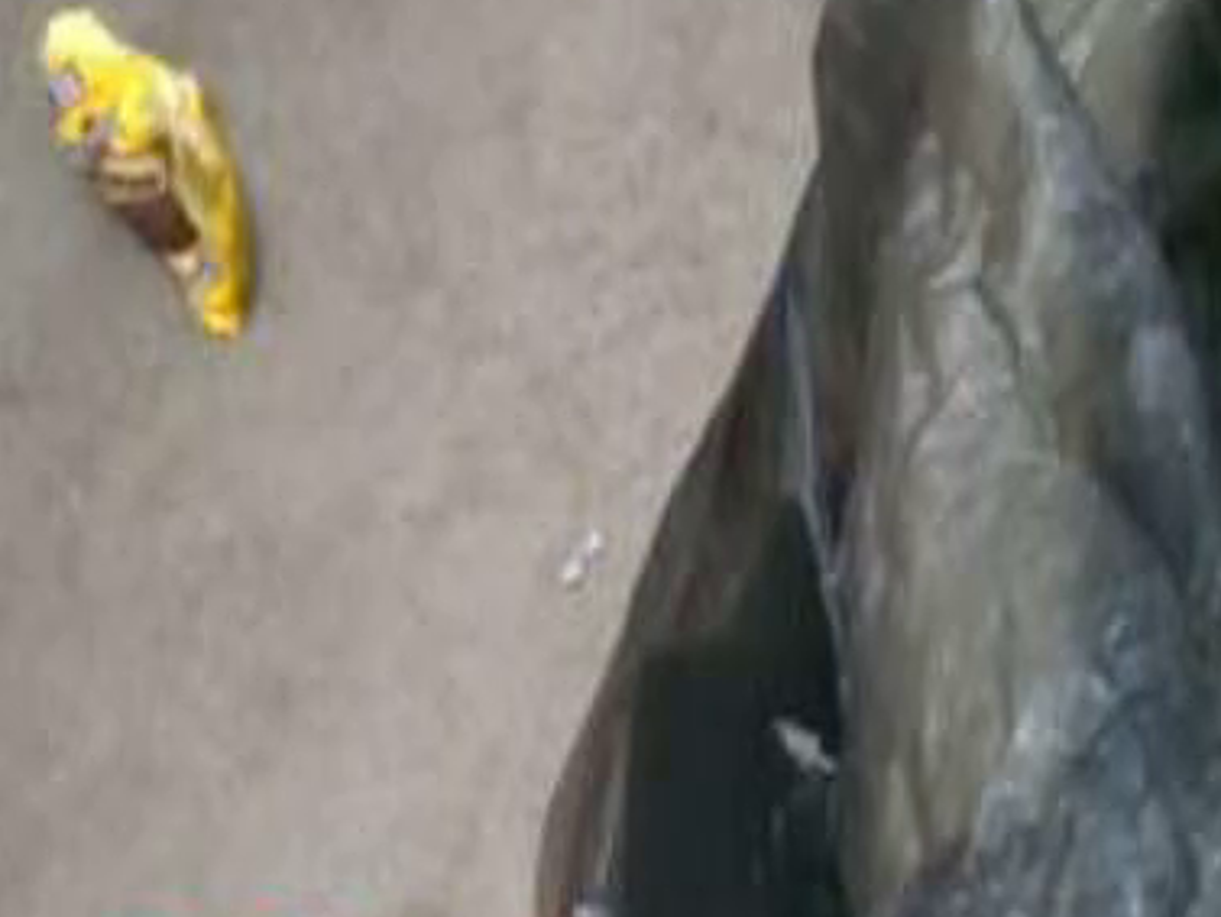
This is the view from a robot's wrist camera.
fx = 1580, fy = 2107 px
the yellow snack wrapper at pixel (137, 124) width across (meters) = 0.067
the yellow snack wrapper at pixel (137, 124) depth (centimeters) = 81.1
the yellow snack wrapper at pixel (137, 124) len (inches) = 6.9
